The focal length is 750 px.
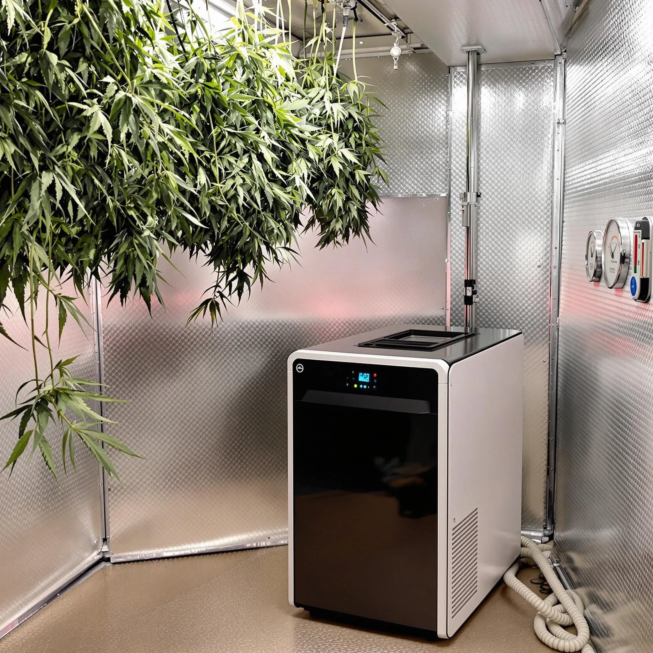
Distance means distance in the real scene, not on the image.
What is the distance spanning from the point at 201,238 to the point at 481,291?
5.79 ft

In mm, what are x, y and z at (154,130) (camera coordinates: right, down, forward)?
(-450, -511, 1946)

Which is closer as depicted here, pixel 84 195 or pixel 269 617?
pixel 84 195

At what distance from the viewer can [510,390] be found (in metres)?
3.31

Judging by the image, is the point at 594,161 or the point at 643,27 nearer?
the point at 643,27

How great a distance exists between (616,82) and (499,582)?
2141mm

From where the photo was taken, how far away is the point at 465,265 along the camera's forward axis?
380 centimetres

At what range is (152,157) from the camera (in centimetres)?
207

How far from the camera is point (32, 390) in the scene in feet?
6.79

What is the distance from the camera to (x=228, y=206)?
258 centimetres

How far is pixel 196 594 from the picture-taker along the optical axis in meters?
3.25

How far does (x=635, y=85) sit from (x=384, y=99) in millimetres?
1766

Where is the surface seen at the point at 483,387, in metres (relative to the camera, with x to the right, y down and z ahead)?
(0.63, 0.25, 3.00)

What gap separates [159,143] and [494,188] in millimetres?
2180

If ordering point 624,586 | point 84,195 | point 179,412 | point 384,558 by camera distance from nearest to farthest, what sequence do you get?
point 84,195 → point 624,586 → point 384,558 → point 179,412

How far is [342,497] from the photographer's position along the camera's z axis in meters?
2.90

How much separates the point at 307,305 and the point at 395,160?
899mm

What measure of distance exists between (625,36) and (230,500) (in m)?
2.70

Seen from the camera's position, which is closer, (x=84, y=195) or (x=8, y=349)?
(x=84, y=195)

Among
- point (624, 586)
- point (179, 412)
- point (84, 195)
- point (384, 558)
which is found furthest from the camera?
point (179, 412)

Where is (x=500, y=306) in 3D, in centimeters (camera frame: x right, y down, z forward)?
(89, -10, 383)

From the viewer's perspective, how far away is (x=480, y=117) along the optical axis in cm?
379

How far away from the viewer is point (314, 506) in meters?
2.96
